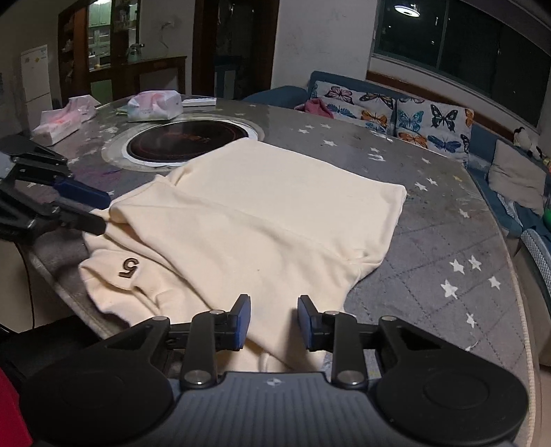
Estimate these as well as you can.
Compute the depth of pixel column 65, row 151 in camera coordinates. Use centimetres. 40.4 centimetres.
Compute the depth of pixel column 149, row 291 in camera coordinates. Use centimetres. 17.2 centimetres.
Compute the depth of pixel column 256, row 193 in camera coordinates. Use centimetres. 30.3 centimetres.
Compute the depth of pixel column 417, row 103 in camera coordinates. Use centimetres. 150.5 centimetres.
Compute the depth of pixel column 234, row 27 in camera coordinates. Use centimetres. 310.4 centimetres.
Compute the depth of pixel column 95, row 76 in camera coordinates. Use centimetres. 174.7 centimetres.
